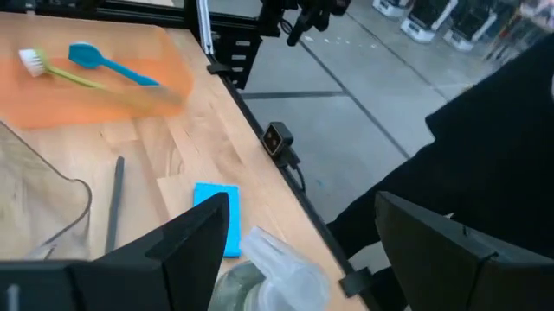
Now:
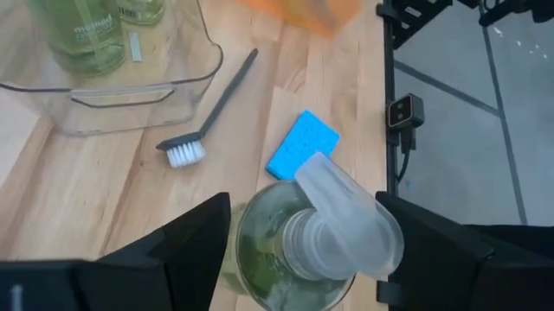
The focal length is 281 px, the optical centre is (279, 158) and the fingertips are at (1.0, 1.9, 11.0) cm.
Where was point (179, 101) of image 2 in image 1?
[66, 248]
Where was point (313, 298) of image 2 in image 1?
out of view
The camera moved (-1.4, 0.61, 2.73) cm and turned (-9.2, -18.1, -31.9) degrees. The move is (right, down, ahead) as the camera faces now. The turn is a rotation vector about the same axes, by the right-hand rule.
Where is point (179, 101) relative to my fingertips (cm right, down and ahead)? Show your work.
In image 1: (66, 248)
Lens distortion: small
With the camera's turn undone = (66, 248) rotated by (9.2, 18.1, 31.9) degrees = (179, 110)
Disparity in y = 110 - 101 = 9 px, too small to triangulate
Depth ≈ 27.4 cm
Right of the camera = (x - centre x) · depth / focal length = (179 - 279) · 27.4 / 281 = -9.8 cm
Down from the camera = (y - centre y) · depth / focal length = (101 - 158) · 27.4 / 281 = -5.6 cm
Offset = (right, down, depth) - fingertips = (-9.8, -5.6, 27.4) - (1.0, 1.9, 11.0) = (-10.8, -7.5, 16.4) cm
Between the fingers? no
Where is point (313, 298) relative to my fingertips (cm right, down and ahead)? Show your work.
In image 1: out of view, so can't triangulate
Depth ≈ 9.9 cm
Right of the camera = (x - centre x) · depth / focal length = (313 - 279) · 9.9 / 281 = 1.2 cm
Down from the camera = (y - centre y) · depth / focal length = (298 - 158) · 9.9 / 281 = 4.9 cm
Offset = (right, down, depth) - fingertips = (1.2, 4.9, 9.9) - (1.0, 1.9, 11.0) = (0.2, 3.0, -1.1) cm
Between the fingers? no
